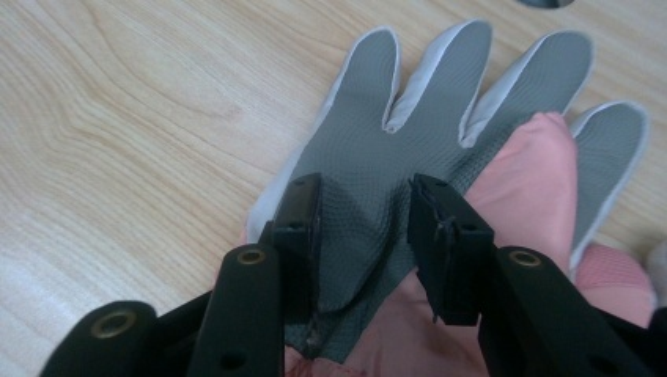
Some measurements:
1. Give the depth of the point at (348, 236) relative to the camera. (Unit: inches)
Looks like 3.7 inches.
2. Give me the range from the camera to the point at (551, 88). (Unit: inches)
4.0 inches.
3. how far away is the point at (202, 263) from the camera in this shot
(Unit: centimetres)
12.6 centimetres or so.
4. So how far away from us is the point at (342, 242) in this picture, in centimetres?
It's 9.5 centimetres away.
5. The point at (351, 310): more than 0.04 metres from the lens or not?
Yep
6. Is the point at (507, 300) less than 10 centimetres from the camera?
Yep
